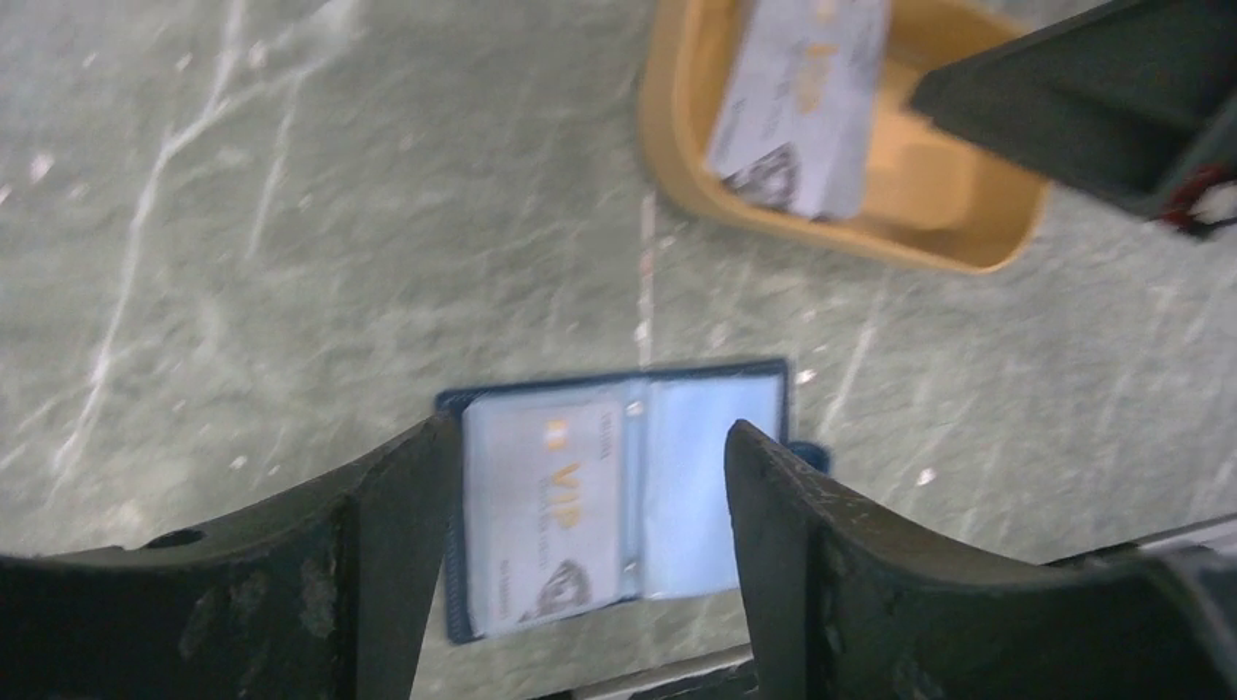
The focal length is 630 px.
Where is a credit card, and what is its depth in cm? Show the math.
Position in the image: (552, 445)
Edge pixels: (482, 516), (619, 516)
Size in the image = 619 − 482 = 137 px
True size ≈ 5.6 cm
Distance from the camera = focal length × true size ÷ size in the image = 630 × 5.6 ÷ 137 = 25.8 cm
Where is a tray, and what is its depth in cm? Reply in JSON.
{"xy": [947, 218], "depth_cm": 30.8}
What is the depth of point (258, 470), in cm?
21.2
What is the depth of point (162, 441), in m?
0.20
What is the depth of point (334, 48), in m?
0.20
